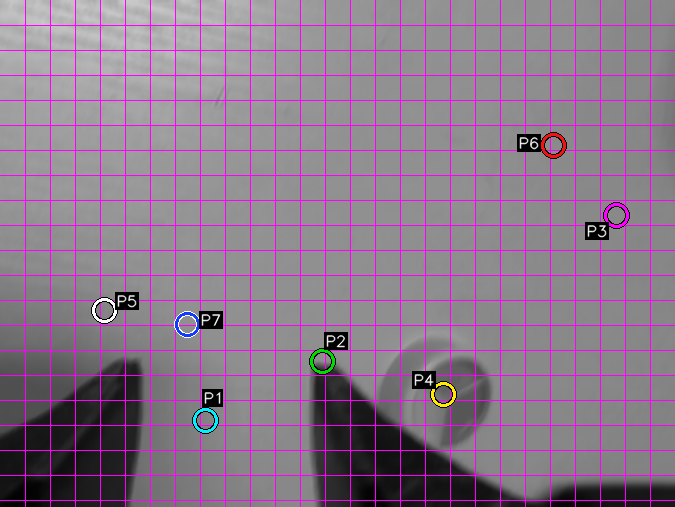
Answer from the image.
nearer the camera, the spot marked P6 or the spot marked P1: The spot marked P1
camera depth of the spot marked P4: 11.8 in
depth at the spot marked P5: 9.4 in
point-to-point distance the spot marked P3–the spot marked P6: 2.1 in
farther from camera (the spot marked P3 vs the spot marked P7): The spot marked P3
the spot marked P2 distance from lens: 11.3 in
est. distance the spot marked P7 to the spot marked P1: 1.6 in
